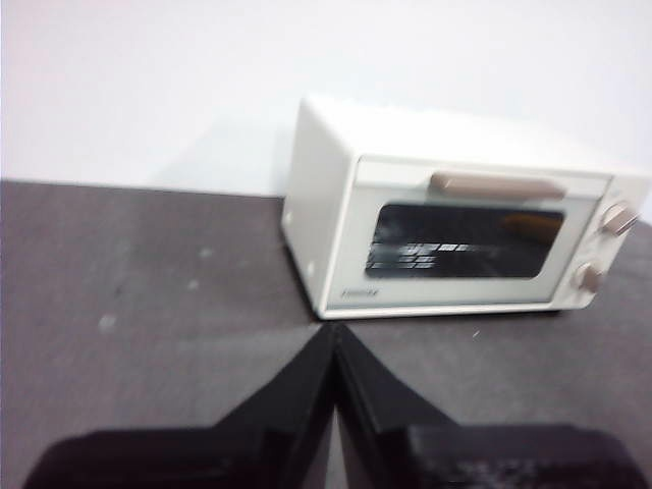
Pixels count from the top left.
Of the two, the surface at (227, 191) and the surface at (594, 337), the farther is the surface at (227, 191).
Of the two, the surface at (519, 51) and the surface at (230, 405), the farther is the surface at (519, 51).
Of the two, the surface at (556, 24) and the surface at (577, 247), the farther is the surface at (556, 24).
The z-distance from the camera to the surface at (35, 294) is 470 mm.
